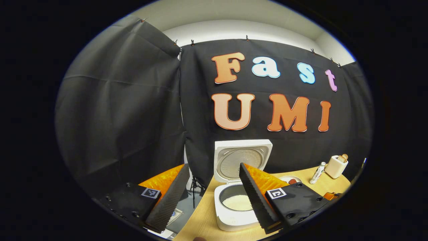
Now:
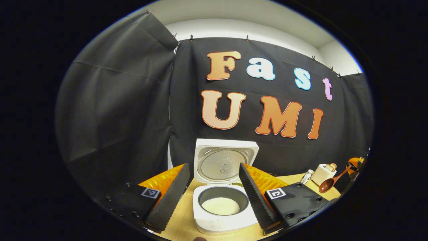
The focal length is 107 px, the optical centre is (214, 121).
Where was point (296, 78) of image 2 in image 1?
[300, 73]
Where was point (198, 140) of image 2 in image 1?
[215, 142]
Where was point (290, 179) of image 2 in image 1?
[304, 173]
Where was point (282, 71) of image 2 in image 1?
[286, 68]
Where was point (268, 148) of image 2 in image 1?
[281, 144]
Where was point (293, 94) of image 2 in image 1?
[299, 89]
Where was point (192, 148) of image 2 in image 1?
[209, 150]
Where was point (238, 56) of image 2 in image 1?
[242, 57]
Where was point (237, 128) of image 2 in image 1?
[250, 127]
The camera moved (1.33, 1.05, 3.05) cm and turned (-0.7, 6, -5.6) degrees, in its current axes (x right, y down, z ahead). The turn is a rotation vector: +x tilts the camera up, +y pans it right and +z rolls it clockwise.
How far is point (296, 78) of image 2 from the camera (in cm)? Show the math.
Match in image 1: (300, 73)
Lens distortion: too large to triangulate
Depth ≈ 60.4 cm
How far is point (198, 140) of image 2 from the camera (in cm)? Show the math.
Match in image 1: (215, 142)
Lens distortion: small
Without the rotation = (215, 142) rotated by (0.7, -6, 5.6) degrees = (202, 140)
Disparity in x = 202 - 198 = 4 px, too small to triangulate
Depth ≈ 35.8 cm
